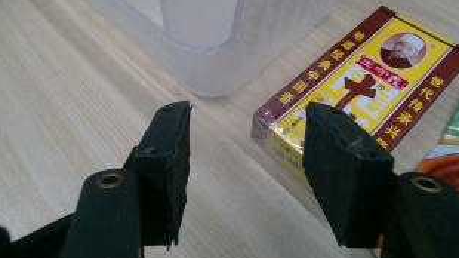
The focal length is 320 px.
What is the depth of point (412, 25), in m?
0.19
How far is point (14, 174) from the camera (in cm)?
16.9
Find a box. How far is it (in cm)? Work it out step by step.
Location: (376, 83)
Edges: (326, 51), (400, 140)
Apparent size = sqrt((400 - 326)^2 + (140 - 51)^2) = 116 px
Real size: about 6.1 cm
Depth = focal length * real size / apparent size = 320 * 6.1 / 116 = 16.8 cm
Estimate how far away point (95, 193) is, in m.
0.06
